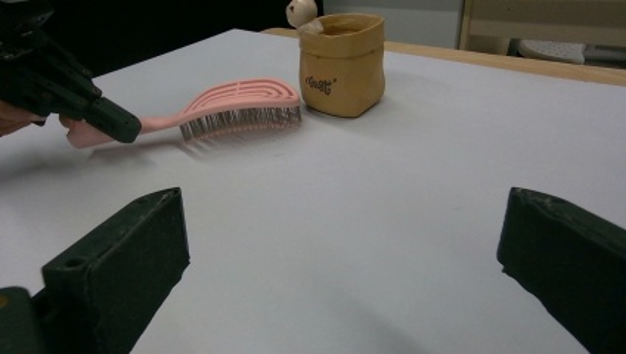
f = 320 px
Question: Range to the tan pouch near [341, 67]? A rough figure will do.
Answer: 11 inches

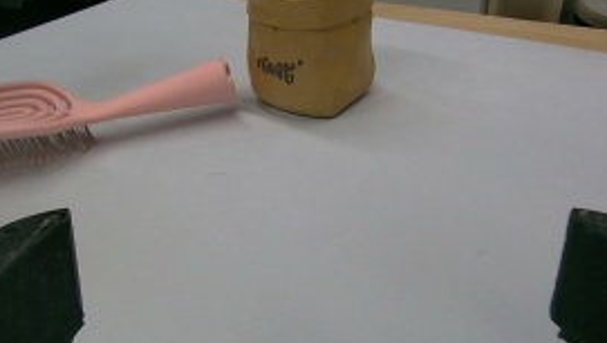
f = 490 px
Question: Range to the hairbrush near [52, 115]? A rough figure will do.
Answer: 12 inches

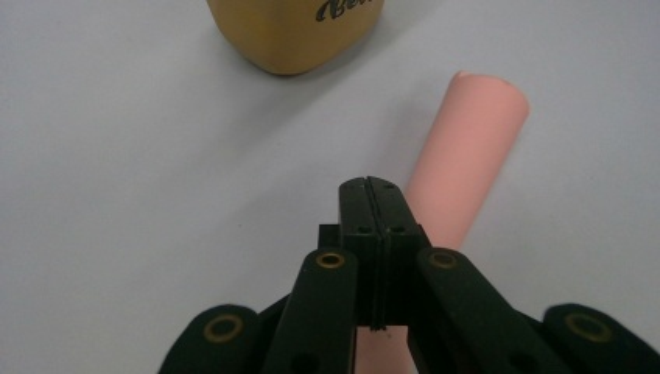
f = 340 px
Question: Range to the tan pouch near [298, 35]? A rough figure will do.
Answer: 5 inches

